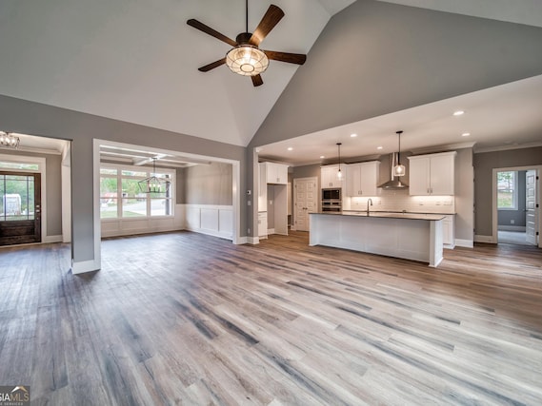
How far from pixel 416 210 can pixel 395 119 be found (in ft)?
12.8

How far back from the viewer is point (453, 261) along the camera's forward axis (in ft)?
15.0

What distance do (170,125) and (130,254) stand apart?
3.17 meters

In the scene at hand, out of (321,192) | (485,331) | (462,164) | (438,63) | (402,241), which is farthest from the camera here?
(321,192)

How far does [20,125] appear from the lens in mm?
3559

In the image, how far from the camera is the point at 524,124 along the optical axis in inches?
172

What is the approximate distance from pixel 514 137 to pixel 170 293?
807 cm

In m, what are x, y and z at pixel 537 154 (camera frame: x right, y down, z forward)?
(7.09, -1.29, 5.90)

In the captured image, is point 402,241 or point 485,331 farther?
point 402,241

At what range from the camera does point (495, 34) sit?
2.73 metres

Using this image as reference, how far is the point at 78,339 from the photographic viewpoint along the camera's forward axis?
2.12 metres

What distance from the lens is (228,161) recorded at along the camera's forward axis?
6473 millimetres

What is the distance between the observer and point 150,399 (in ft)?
4.78

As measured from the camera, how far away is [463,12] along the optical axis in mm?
2850

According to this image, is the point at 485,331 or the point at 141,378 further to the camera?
the point at 485,331

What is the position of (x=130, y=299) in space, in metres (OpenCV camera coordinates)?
(-1.80, 1.25, 2.95)

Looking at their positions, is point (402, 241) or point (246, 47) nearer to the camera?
point (246, 47)

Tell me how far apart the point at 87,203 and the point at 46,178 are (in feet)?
14.6

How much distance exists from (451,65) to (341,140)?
2664 millimetres

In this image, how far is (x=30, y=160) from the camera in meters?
6.64

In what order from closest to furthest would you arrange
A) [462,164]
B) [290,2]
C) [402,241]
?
1. [290,2]
2. [402,241]
3. [462,164]

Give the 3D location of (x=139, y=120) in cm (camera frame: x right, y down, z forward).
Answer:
(-267, -169, 466)

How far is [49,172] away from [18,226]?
170 cm
